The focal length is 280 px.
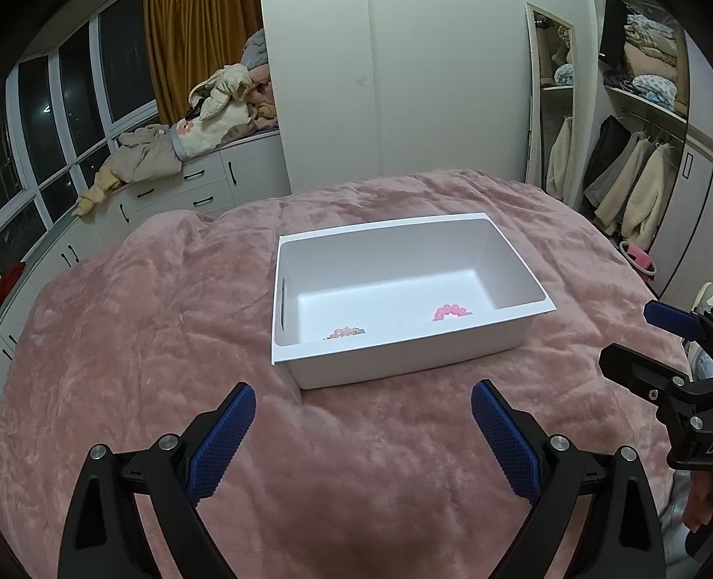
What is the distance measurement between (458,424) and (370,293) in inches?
8.67

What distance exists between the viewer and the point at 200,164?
1246 millimetres

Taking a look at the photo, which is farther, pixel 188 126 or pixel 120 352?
pixel 188 126

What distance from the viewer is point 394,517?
19.5 cm

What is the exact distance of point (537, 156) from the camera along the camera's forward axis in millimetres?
1160

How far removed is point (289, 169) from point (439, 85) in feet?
2.44

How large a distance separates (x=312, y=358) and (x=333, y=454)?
99 mm

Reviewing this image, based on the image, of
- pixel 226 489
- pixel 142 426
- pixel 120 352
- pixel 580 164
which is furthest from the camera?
pixel 580 164

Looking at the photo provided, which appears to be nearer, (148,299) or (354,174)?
(148,299)

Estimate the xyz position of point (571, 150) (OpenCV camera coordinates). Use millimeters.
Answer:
(1417, -959, 1309)

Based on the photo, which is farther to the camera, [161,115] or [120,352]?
[161,115]

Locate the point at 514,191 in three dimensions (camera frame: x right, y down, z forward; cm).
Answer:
(39.0, -25.1, 59.5)

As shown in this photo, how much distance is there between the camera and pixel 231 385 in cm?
29.8

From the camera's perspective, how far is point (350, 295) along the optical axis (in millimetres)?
412

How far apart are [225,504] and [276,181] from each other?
148.0 cm

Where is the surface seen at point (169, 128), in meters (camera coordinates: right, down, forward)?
(-1.144, -1.010, 1.248)

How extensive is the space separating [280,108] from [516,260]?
1.02 m

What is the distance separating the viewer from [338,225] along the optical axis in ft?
1.72

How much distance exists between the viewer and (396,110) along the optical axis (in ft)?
3.29

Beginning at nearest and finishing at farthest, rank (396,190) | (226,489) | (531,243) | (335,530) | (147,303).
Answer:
(335,530), (226,489), (147,303), (531,243), (396,190)

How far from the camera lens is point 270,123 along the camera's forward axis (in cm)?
126.3

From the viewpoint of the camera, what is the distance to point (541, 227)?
1.549ft

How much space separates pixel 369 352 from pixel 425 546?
0.20 m
